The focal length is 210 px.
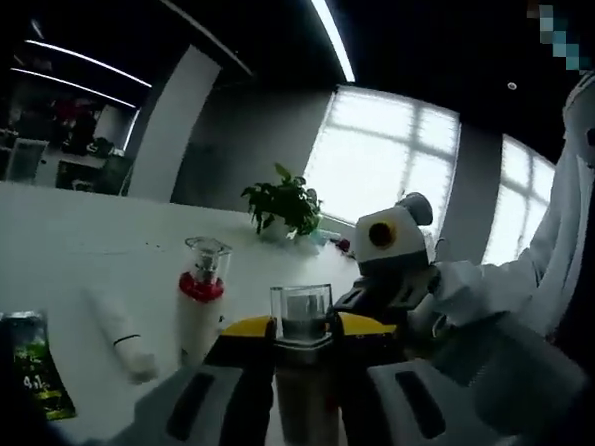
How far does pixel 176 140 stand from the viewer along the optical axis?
2413 mm

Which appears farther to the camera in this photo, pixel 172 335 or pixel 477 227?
pixel 477 227

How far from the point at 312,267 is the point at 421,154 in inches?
84.46

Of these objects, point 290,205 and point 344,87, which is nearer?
point 290,205

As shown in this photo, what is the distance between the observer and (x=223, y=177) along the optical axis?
302.1 cm

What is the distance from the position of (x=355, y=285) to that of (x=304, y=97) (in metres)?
3.056

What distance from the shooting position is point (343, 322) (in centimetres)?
9.4

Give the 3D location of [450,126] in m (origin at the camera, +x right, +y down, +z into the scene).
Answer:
(1.895, -1.201, 1.912)

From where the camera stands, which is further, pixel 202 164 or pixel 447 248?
pixel 202 164

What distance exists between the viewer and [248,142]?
114.41 inches

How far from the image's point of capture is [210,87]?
2486 millimetres

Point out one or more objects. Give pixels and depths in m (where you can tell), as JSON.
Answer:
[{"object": "white table", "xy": [72, 234]}, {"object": "bright windows", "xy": [382, 159]}, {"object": "green printed packet", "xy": [30, 364]}, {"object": "white tube", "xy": [120, 329]}, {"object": "potted green plant", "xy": [282, 207], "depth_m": 0.946}]

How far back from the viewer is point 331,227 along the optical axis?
7.951ft

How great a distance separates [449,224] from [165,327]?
247.4cm

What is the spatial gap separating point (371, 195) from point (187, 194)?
2950 mm

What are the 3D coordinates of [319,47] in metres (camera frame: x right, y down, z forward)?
(0.270, -2.390, 2.131)

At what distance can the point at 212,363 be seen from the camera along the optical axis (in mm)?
64

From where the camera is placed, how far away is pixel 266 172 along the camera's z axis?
2756 millimetres
